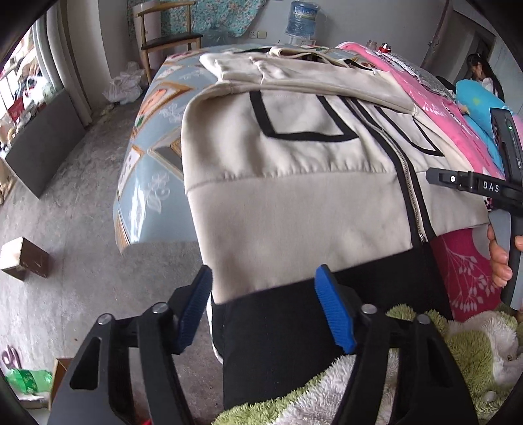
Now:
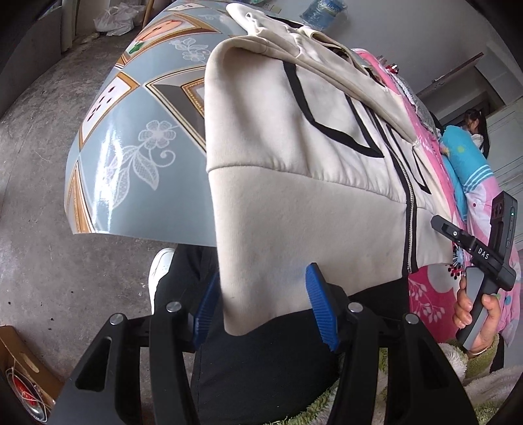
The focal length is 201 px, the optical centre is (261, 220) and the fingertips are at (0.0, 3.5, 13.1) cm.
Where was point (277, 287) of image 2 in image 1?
[249, 265]
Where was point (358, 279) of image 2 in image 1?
[345, 255]
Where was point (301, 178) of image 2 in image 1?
[251, 181]
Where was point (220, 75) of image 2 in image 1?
[189, 129]
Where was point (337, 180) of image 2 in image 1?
[290, 173]
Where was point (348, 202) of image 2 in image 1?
[308, 188]
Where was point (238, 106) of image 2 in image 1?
[203, 147]
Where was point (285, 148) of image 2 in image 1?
[236, 163]
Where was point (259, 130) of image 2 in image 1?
[218, 157]
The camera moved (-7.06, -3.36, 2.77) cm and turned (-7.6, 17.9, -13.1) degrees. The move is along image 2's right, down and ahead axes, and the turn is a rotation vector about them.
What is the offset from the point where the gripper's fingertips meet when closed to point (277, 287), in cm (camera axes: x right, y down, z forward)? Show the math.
Same point in image 1: (249, 265)
Lens distortion: small
Without the rotation = (249, 265) rotated by (7.6, -17.9, 13.1) degrees = (176, 228)
Parallax in x = 176 - 277 = -101 px
Pixels from centre = 176 - 261 = -85 px
Depth = (focal length × move right - pixels from centre × move ahead) / parallax = (201 × (-7.06) - (-85) × 2.77) / (-101) = (-1419.06 - (-235.45)) / (-101) = -1183.61 / (-101) = 11.7 cm
Right of the camera ≈ 0.9 cm
Down from the camera ≈ 4.1 cm
Offset = (right, down, depth) - fingertips = (0.9, 4.1, 11.7) - (0.0, 3.5, 13.1) = (0.9, 0.6, -1.4) cm
Between the fingers? yes
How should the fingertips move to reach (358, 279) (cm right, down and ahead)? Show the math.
Same point in image 1: (345, 255)
Lens distortion: too large to triangulate
Depth ≈ 15.2 cm
Right of the camera ≈ 8.2 cm
Down from the camera ≈ 5.0 cm
Offset = (right, down, depth) - fingertips = (8.2, 5.0, 15.2) - (0.0, 3.5, 13.1) = (8.2, 1.5, 2.1) cm
Between the fingers? no
